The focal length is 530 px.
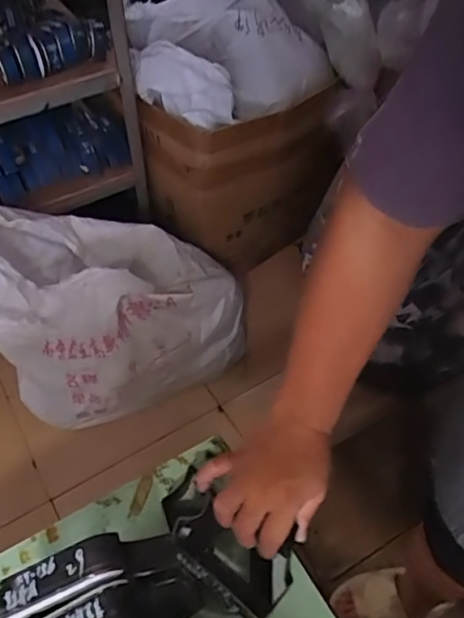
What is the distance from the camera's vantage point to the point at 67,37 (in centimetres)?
113.5

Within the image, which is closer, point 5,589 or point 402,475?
point 5,589

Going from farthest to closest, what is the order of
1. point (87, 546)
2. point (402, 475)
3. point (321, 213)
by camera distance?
1. point (402, 475)
2. point (321, 213)
3. point (87, 546)

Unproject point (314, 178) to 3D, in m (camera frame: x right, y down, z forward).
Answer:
(0.233, -0.369, 1.514)

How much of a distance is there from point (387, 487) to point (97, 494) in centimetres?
71.5

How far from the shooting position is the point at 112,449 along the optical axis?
1395 mm

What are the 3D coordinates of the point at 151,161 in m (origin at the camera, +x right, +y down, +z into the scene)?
(-0.220, -0.404, 1.452)

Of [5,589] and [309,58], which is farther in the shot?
[309,58]

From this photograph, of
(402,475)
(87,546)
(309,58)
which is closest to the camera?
(87,546)

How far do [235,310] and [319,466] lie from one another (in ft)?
3.02

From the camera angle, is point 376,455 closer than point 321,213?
No

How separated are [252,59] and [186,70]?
0.837 ft

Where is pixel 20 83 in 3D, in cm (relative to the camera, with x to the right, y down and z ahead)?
(-45.0, -47.9, 112.0)

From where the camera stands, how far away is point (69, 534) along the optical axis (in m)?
0.56

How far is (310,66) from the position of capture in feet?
4.56

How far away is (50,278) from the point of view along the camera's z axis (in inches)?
54.00

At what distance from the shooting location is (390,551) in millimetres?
1120

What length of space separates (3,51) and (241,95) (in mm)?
549

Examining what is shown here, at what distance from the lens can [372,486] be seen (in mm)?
1235

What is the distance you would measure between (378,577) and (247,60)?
1218 millimetres

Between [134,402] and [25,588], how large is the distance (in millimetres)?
921

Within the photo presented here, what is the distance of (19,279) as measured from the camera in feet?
3.83

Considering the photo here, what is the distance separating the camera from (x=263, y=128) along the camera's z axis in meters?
1.30
